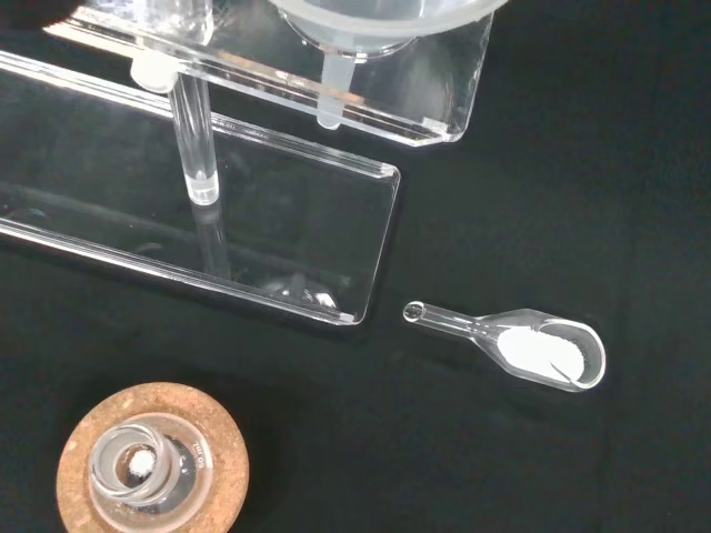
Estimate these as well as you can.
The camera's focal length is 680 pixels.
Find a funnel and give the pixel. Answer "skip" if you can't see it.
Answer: <378, 21>
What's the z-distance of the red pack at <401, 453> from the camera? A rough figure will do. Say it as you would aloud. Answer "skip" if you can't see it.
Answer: skip
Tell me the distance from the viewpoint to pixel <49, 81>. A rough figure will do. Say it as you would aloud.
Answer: three hundred seventy-one millimetres
